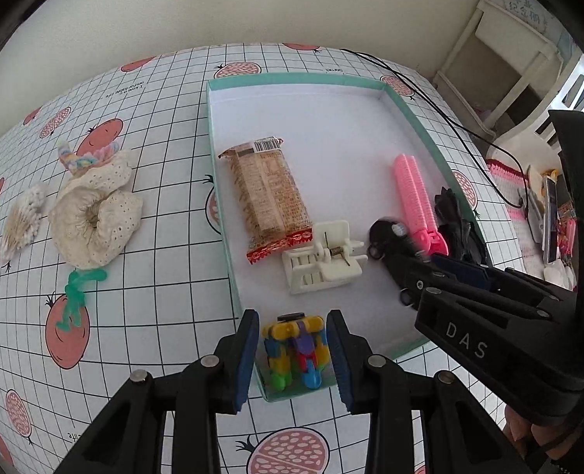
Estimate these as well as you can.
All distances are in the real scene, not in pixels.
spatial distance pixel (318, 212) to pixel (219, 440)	7.6 inches.
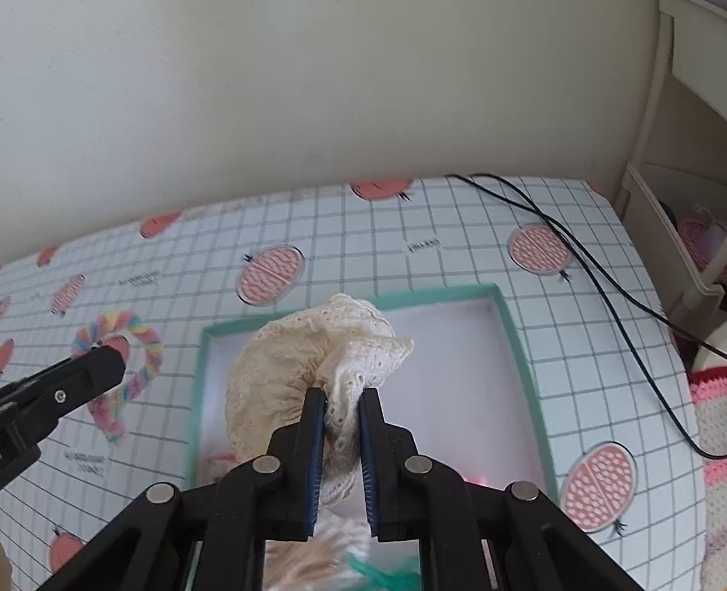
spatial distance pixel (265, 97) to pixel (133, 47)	6.8 inches.
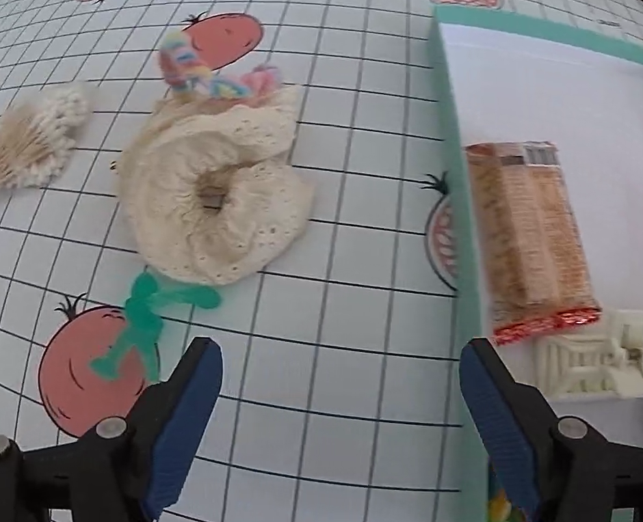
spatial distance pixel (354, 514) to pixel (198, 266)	5.0 inches.
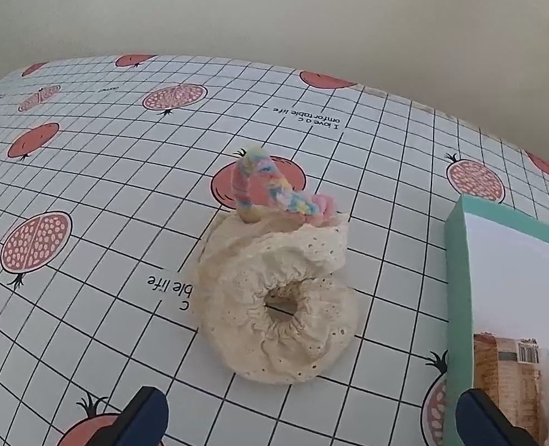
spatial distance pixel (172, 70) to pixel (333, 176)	11.4 inches.
